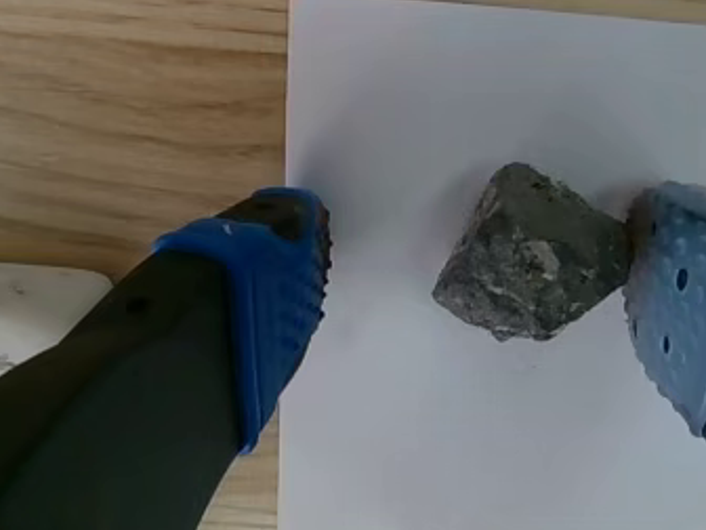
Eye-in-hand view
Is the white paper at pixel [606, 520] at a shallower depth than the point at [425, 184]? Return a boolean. false
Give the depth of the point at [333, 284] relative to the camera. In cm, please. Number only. 12.4
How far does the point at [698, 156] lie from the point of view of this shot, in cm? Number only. 11.1
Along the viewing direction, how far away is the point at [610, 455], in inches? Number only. 5.5
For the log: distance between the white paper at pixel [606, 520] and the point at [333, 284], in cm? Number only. 6.8
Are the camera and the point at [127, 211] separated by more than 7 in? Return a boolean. false
